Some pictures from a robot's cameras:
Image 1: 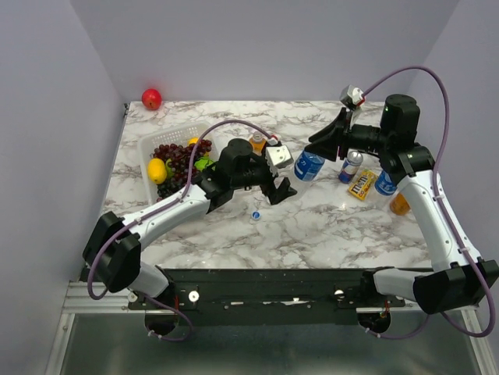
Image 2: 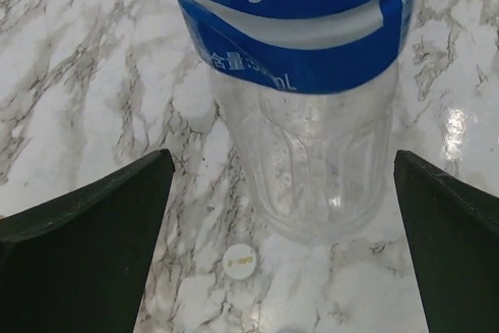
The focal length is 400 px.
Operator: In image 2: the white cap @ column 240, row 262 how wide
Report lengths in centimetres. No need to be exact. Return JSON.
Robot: {"result_cm": 3}
